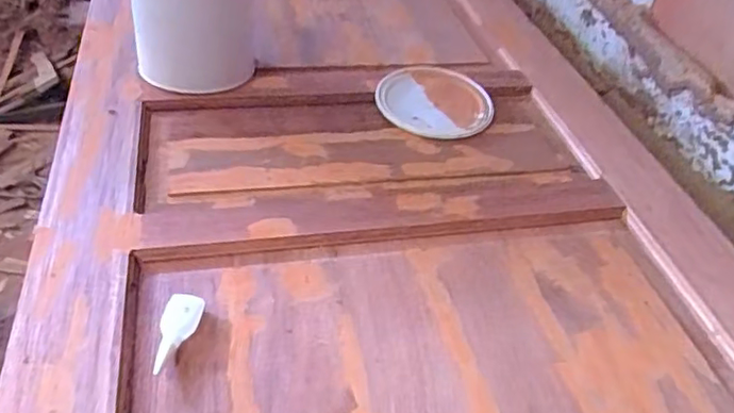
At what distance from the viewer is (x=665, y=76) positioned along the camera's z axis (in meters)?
1.120

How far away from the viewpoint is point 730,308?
0.720 meters

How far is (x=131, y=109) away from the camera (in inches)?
36.28

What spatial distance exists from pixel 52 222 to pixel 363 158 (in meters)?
0.399

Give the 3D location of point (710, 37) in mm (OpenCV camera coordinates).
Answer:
(577, -283, 1068)

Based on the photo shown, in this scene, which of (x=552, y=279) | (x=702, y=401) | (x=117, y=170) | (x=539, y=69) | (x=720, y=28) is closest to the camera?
(x=702, y=401)

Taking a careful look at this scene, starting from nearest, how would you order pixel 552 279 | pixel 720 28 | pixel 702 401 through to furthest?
pixel 702 401 → pixel 552 279 → pixel 720 28

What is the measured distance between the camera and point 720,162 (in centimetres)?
102.2

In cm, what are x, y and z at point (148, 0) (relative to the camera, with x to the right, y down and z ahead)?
(-31.6, -29.8, 91.9)

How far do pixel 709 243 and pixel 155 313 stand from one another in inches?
25.96

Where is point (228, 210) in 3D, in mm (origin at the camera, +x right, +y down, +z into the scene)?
(-170, 5, 780)

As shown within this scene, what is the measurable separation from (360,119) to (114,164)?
35.6cm

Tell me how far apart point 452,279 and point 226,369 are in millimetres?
266

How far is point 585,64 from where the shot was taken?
1.360 m

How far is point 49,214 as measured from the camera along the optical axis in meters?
0.747

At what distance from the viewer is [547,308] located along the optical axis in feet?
2.296

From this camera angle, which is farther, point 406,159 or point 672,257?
point 406,159

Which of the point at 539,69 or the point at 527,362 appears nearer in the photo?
the point at 527,362

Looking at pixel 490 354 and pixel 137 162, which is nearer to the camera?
pixel 490 354

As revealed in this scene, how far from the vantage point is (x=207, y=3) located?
913 millimetres

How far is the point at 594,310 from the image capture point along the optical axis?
706mm

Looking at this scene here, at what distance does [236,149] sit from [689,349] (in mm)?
605

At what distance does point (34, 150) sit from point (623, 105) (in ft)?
6.215
